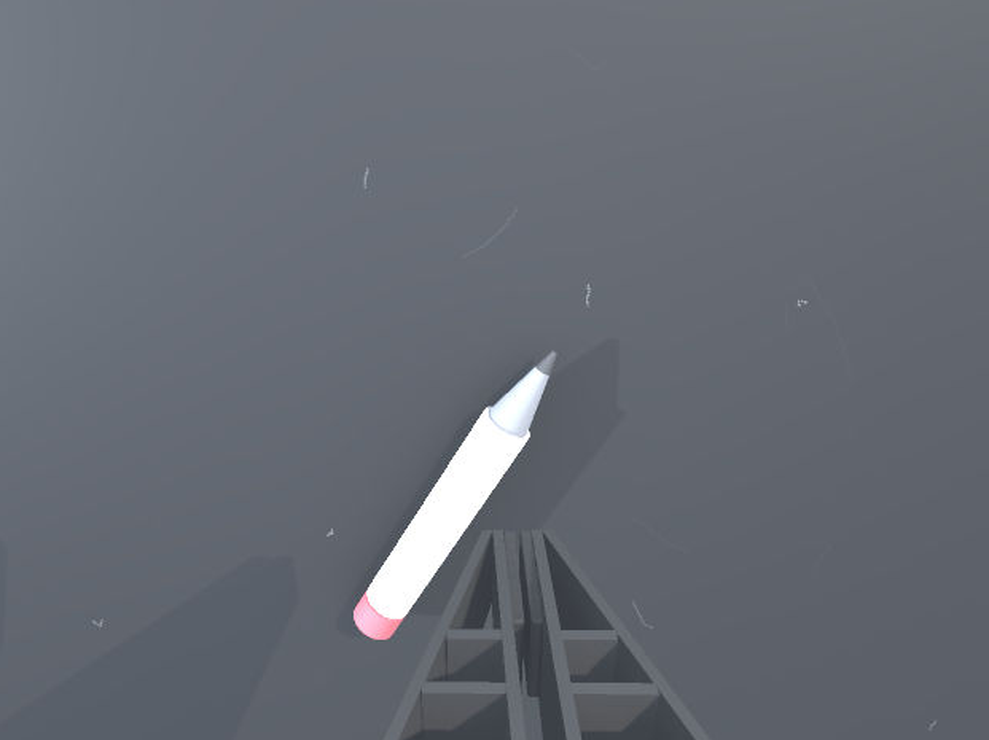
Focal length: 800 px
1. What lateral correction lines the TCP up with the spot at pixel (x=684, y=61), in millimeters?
39 mm right, approximately.
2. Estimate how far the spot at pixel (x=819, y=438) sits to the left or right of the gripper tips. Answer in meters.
From here, 0.091 m right.
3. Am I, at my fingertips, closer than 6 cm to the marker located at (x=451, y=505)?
no
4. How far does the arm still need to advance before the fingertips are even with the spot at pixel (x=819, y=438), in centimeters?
Approx. 8.5 cm.
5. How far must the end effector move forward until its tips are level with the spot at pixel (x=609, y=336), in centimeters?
Roughly 8.4 cm.
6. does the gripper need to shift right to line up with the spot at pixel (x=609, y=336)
yes
